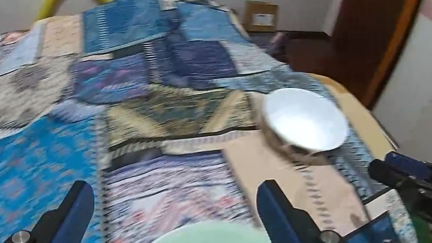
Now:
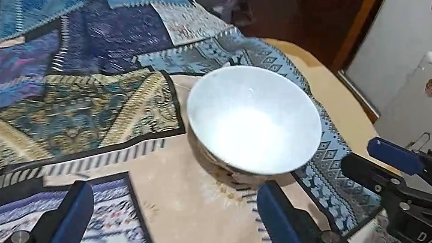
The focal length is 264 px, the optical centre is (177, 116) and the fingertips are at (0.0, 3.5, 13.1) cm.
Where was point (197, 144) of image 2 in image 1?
[268, 136]
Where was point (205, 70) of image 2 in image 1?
[268, 91]
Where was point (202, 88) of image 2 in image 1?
[270, 100]
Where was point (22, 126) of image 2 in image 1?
[144, 113]
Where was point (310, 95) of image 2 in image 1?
[341, 111]
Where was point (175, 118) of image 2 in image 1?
[252, 119]
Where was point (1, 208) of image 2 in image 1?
[124, 168]
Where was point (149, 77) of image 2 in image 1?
[233, 91]
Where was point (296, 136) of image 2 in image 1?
[331, 134]
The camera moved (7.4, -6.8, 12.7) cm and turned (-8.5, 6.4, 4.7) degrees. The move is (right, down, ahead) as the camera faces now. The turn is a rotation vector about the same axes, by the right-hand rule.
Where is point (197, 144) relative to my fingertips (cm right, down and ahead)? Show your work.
Match in image 1: (268, 136)
Lens distortion: small
Corrected for the turn = (268, 136) rotated by (8.5, -6.4, -4.7) degrees = (236, 91)
Shift in y = 91 - 144 = -53 px
Pixels from centre = 91 - 116 = -25 px
Depth = (focal length * move down - pixels from centre * move ahead) / shift = (264 * (-6.8) - (-25) * 12.7) / (-53) = (-1795.2 - (-317.5)) / (-53) = -1477.7 / (-53) = 27.9 cm
Right of the camera = (x - centre x) * depth / focal length = (197 - 177) * 27.9 / 264 = 2.1 cm
Down from the camera = (y - centre y) * depth / focal length = (144 - 116) * 27.9 / 264 = 3.0 cm
From the fingertips = (right, down, depth) - fingertips = (2.1, 3.0, 27.9) - (0.0, 3.5, 13.1) = (2.1, -0.5, 14.8) cm
Between the fingers? no
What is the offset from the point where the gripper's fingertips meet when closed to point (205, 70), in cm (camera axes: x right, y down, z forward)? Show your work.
Match in image 1: (268, 91)
Lens distortion: too large to triangulate
Depth: about 33.6 cm
Right of the camera = (x - centre x) * depth / focal length = (205 - 177) * 33.6 / 264 = 3.6 cm
Down from the camera = (y - centre y) * depth / focal length = (70 - 116) * 33.6 / 264 = -5.9 cm
From the fingertips = (right, down, depth) - fingertips = (3.6, -5.9, 33.6) - (0.0, 3.5, 13.1) = (3.6, -9.4, 20.5) cm
Between the fingers? no
